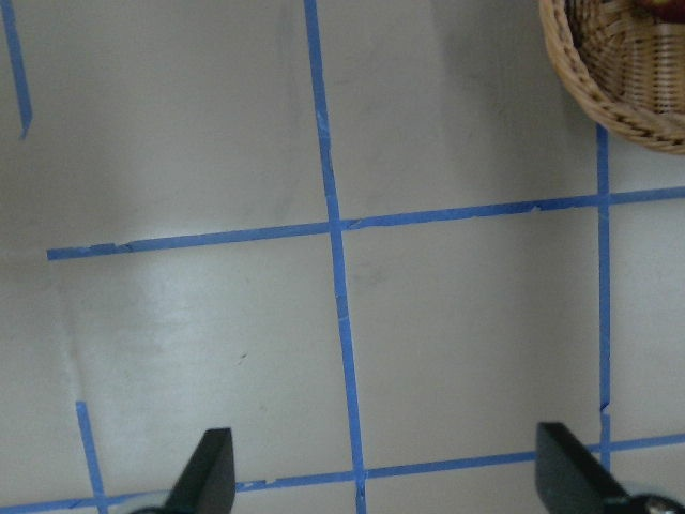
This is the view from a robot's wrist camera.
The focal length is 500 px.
* **the basket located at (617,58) lateral side relative to the gripper:** Right
* **Up/down to aim the gripper at the basket (camera frame):** Up
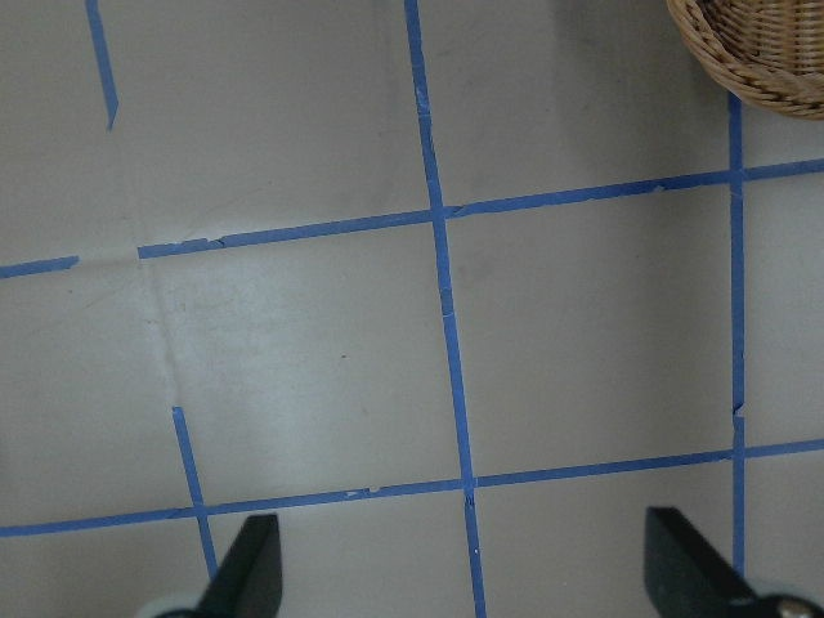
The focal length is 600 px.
* **the basket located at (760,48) lateral side relative to the gripper:** Right
* **Up/down to aim the gripper at the basket (camera frame):** Up
